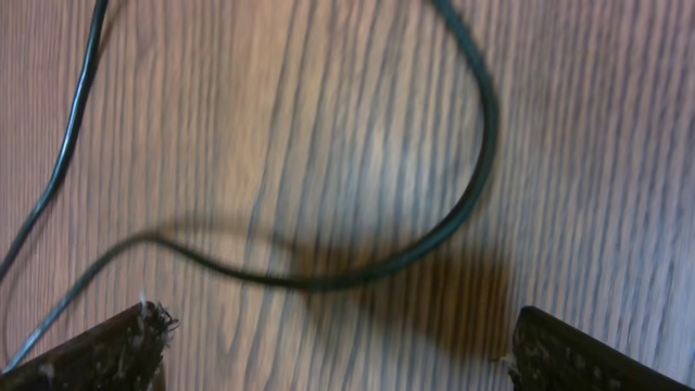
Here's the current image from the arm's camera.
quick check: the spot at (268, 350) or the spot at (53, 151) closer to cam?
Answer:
spot at (268, 350)
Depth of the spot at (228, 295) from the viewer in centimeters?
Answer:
16.0
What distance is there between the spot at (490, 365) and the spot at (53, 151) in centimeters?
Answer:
25.0
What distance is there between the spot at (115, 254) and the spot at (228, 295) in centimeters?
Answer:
7.6
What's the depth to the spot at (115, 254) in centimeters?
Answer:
18.7
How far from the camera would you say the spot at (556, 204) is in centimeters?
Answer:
11.0
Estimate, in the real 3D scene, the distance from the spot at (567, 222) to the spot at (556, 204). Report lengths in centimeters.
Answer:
0.6
